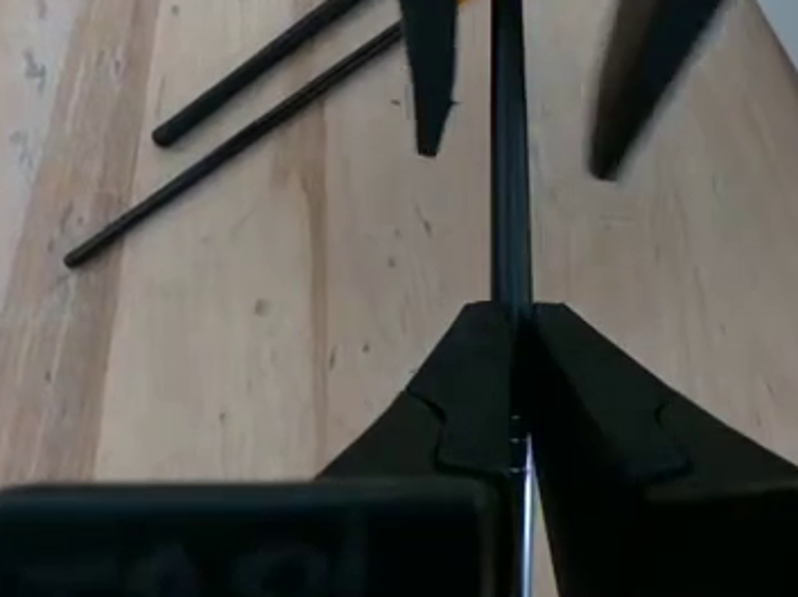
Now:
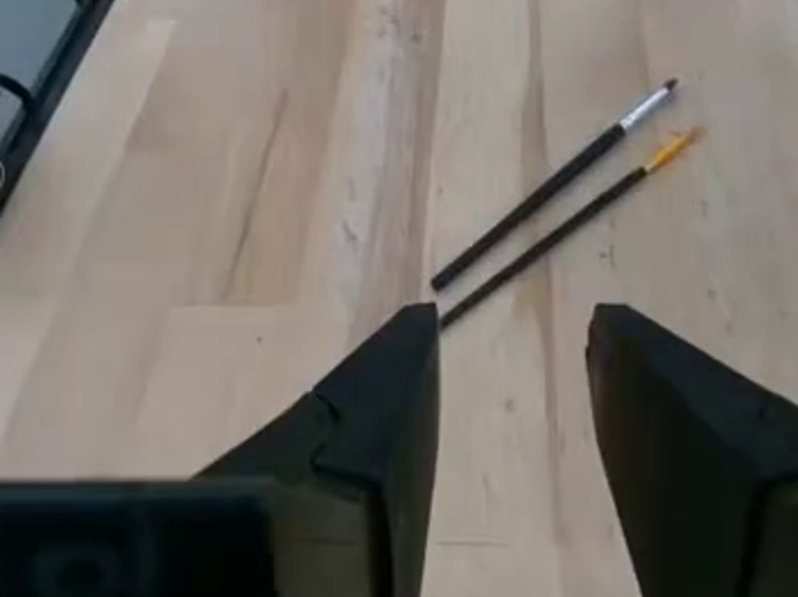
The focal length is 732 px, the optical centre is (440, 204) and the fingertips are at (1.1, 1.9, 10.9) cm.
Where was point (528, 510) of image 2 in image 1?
[281, 454]
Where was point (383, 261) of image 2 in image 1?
[83, 105]
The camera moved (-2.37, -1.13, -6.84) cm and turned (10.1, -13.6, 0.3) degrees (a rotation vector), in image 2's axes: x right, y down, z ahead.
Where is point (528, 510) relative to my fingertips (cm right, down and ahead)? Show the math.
In image 1: (281, 454)
Lens distortion: small
Without the rotation = (281, 454) rotated by (-10.1, 13.6, -0.3) degrees = (454, 602)
Parallax in y = 602 − 510 = 92 px
Pixels from centre = 602 − 204 = 398 px
Depth = (focal length × move down − pixels from centre × move ahead) / parallax = (732 × (-1.13) − 398 × (-6.84)) / 92 = (-827.16 − (-2722.32)) / 92 = 1895.16 / 92 = 20.6 cm
Right of the camera = (x − centre x) × depth / focal length = (528 − 440) × 20.6 / 732 = 2.5 cm
Down from the camera = (y − centre y) × depth / focal length = (510 − 204) × 20.6 / 732 = 8.6 cm
From the fingertips = (right, down, depth) − fingertips = (2.5, 8.6, 20.6) − (1.1, 1.9, 10.9) = (1.4, 6.7, 9.7) cm
Would the fingertips close on that exact spot? no
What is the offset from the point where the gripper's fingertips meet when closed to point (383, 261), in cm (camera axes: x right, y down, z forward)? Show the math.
In image 1: (83, 105)
Lens distortion: small
Without the rotation = (83, 105) rotated by (-10.1, 13.6, -0.3) degrees = (281, 239)
Parallax in x = 281 − 383 = -102 px
Pixels from centre = 281 − 440 = -159 px
Depth = (focal length × move right − pixels from centre × move ahead) / parallax = (732 × (-2.37) − (-159) × (-6.84)) / (-102) = (-1734.84 − 1087.56) / (-102) = -2822.4 / (-102) = 27.7 cm
Right of the camera = (x − centre x) × depth / focal length = (383 − 440) × 27.7 / 732 = -2.2 cm
Down from the camera = (y − centre y) × depth / focal length = (261 − 204) × 27.7 / 732 = 2.2 cm
From the fingertips = (right, down, depth) − fingertips = (-2.2, 2.2, 27.7) − (1.1, 1.9, 10.9) = (-3.3, 0.3, 16.8) cm
Would the fingertips close on that exact spot? no
